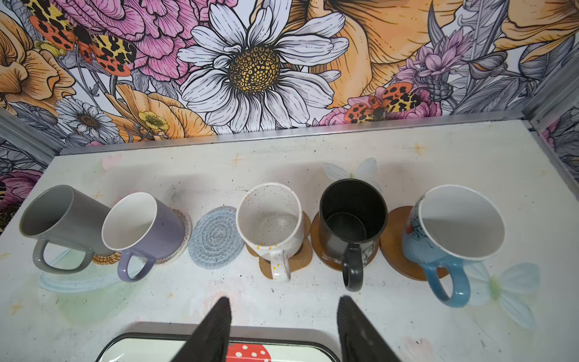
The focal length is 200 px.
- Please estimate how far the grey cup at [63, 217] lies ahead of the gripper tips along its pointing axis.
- The grey cup at [63, 217]: 0.188 metres.
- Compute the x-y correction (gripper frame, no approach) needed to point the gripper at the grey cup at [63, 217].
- Go 0.317 metres to the left and 0.076 metres down.
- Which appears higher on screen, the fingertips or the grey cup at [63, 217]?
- In the 2D image, the grey cup at [63, 217] appears higher than the fingertips.
